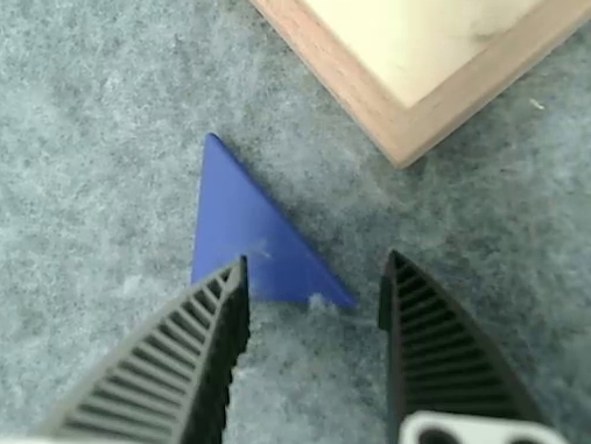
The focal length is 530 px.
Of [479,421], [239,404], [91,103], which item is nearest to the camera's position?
[479,421]

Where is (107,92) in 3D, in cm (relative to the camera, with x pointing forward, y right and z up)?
(16.6, -6.0, 4.1)

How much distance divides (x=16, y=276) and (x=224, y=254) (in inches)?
3.02

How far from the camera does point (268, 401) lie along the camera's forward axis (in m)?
0.144

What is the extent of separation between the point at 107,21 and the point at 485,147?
4.83 inches

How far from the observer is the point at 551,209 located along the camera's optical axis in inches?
5.30

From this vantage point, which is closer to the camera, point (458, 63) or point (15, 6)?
point (458, 63)

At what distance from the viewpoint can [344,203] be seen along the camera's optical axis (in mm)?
146

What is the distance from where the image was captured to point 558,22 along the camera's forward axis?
122mm

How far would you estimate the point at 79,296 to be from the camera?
0.537 ft

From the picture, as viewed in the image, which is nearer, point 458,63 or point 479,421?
point 479,421

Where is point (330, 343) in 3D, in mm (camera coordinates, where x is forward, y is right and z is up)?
(143, 9, -32)

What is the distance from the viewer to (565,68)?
0.136m

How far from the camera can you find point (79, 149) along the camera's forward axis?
6.60 inches

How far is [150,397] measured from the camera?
8.6 cm

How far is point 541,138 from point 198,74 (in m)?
0.098

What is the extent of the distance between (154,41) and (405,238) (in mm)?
98

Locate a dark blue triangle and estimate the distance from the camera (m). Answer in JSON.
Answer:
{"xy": [248, 235], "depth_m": 0.141}
